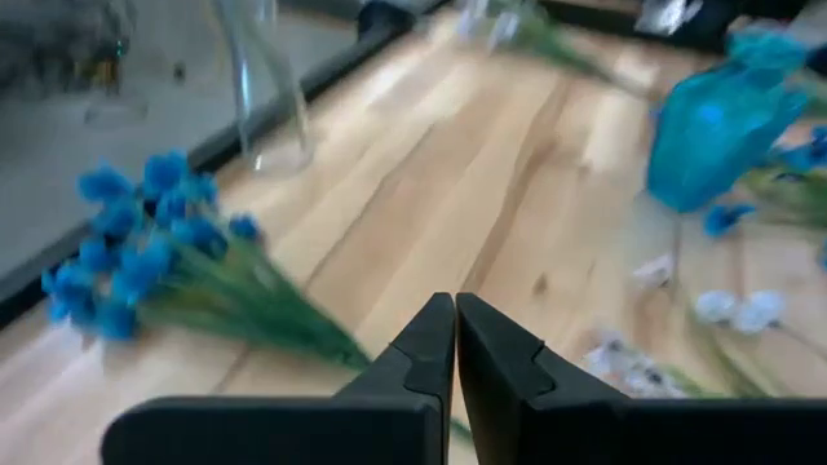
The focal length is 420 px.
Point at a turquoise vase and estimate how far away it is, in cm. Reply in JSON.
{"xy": [733, 107], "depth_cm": 28.0}
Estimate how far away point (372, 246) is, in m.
0.305
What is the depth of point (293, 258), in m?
0.295
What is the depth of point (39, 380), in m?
0.229
